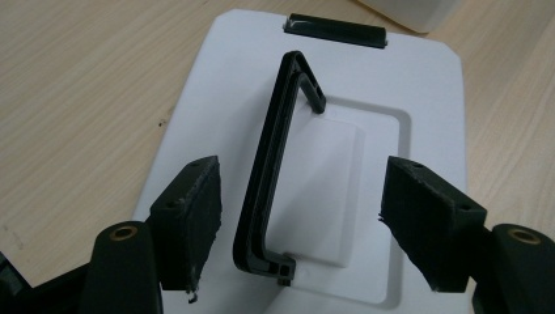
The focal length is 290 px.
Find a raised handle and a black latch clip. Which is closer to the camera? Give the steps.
Raised handle: pixel (271, 175), depth ≈ 12.0 cm
Black latch clip: pixel (338, 29), depth ≈ 19.2 cm
Compare the depths: 12.0 < 19.2
Closer to the camera: raised handle
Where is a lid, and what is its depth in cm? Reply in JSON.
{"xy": [405, 130], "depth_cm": 17.1}
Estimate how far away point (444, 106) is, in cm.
17.4
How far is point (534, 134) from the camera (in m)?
0.20
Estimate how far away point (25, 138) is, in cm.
20.0
